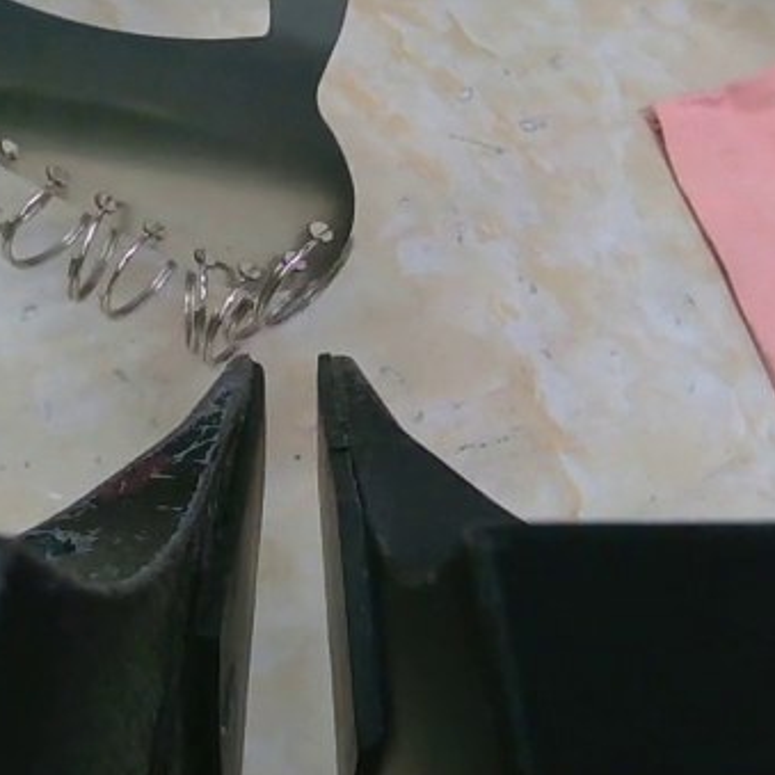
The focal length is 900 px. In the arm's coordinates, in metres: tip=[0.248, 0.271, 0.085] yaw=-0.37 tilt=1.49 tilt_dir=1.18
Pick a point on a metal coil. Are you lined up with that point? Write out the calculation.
Metal coil: pixel (243, 307)
Spot straight below the gripper: (209, 525)
Offset right in the image: about -0.009 m (measured in the arm's xy plane; from this camera angle, the point appears right of the landing spot)
Offset up in the image: about 0.014 m
Image right, in the arm's axes = (cos(yaw), sin(yaw)) = (cos(-0.37), sin(-0.37)) = (0.932, -0.362)
Image up, in the arm's axes = (-sin(yaw), cos(yaw)) = (0.362, 0.932)
Move = offset right * image right + offset up * image up = -0.009 * (0.932, -0.362) + 0.014 * (0.362, 0.932) = (-0.003, 0.016) m
Goal = tip + move = (0.248, 0.271) + (-0.003, 0.016) = (0.245, 0.287) m
Distance to move = sqrt((-0.003)^2 + 0.016^2) = 0.016 m
Lined up (within 0.02 m)? 0.016 < 0.02, so yes
